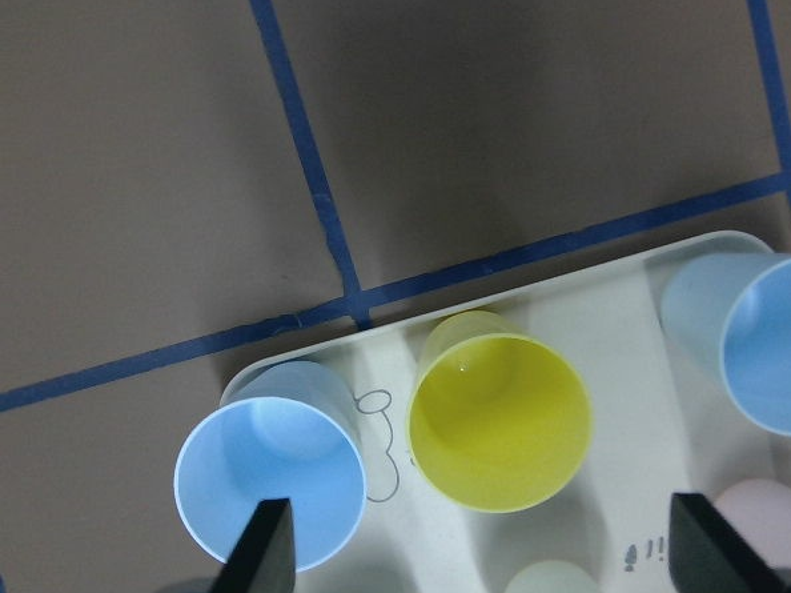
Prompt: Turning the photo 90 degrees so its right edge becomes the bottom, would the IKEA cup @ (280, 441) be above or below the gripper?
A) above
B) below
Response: A

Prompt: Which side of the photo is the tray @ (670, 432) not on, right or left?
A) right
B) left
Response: B

